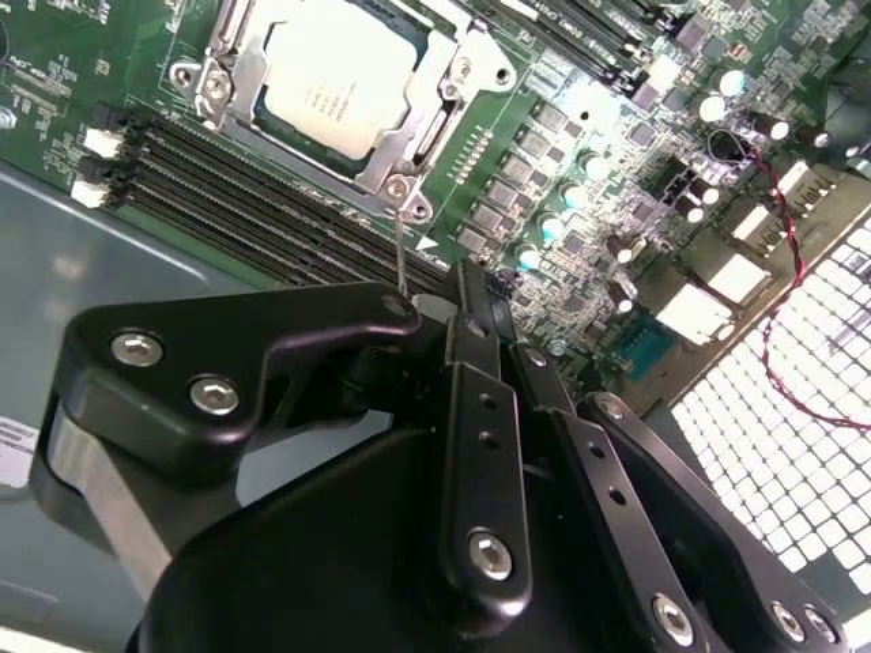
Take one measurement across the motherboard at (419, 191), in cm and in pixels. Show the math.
Actual span ≈ 26.6 cm
Edge pixels: (68, 191), (833, 191)
Span in the image = 833 - 68 = 765 px
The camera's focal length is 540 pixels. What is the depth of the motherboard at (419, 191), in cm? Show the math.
Depth = focal length × actual span / span in the image = 540 × 26.6 / 765 = 18.8 cm
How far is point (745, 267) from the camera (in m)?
0.19
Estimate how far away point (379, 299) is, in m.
0.11
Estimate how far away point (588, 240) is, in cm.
21.1
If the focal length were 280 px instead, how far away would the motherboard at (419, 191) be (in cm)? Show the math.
Depth = focal length × actual span / span in the image = 280 × 26.6 / 765 = 9.7 cm
